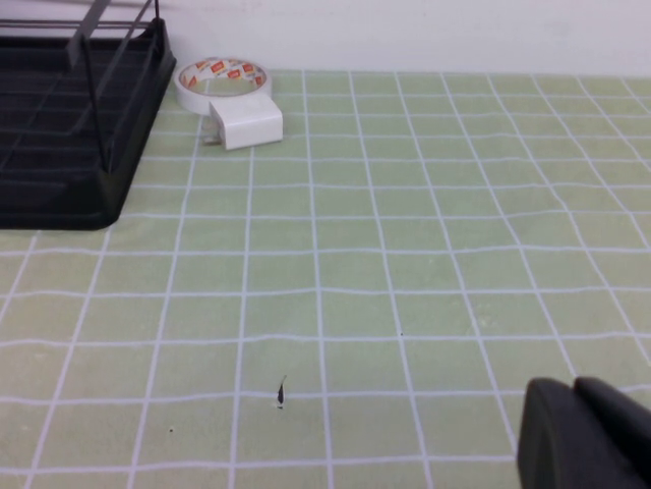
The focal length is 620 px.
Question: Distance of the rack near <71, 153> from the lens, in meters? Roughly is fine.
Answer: 0.45 meters

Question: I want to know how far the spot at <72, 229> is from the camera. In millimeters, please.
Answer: 435 millimeters

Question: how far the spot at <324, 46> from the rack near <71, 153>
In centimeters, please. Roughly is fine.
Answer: 30 centimeters

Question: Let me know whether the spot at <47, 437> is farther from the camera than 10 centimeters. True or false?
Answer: true

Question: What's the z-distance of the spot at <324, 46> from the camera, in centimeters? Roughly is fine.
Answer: 64 centimeters

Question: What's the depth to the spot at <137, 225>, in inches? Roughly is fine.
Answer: 17 inches

